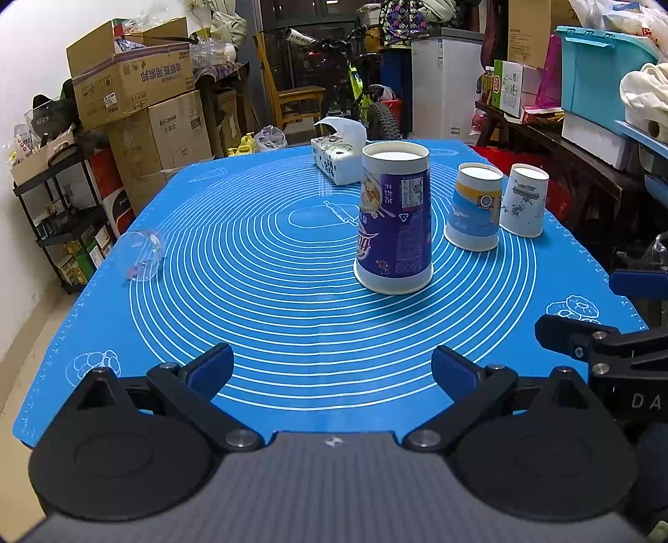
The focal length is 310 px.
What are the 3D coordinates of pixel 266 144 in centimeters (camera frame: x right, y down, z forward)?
(-40.4, -76.4, 172.5)

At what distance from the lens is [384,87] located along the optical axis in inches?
77.44

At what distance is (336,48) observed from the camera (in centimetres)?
127.4

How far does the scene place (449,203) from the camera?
1.311ft

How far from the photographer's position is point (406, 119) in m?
2.017

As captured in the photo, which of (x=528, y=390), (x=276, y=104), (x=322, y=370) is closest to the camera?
(x=528, y=390)

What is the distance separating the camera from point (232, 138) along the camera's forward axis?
5.206 feet

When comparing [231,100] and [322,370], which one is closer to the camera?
[322,370]

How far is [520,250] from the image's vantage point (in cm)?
30.9

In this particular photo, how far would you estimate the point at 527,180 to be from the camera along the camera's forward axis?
294mm

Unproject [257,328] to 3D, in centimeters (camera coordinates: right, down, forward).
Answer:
(-6.5, 4.7, 25.4)

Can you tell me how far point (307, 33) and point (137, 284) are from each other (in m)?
3.021

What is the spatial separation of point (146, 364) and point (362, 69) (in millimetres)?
1163

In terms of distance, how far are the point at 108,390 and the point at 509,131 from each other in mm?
1458

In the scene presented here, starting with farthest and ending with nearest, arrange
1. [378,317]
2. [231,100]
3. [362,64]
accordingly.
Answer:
[231,100] > [362,64] > [378,317]

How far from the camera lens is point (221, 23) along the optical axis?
1326 millimetres

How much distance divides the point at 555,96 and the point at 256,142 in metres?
1.575

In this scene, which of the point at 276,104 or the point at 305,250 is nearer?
the point at 305,250

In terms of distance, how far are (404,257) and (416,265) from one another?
16 millimetres

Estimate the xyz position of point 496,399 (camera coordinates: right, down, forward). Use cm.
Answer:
(4.4, 3.5, 7.2)

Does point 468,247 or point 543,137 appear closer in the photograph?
point 468,247

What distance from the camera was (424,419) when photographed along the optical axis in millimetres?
180

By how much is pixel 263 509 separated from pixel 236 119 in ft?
6.319
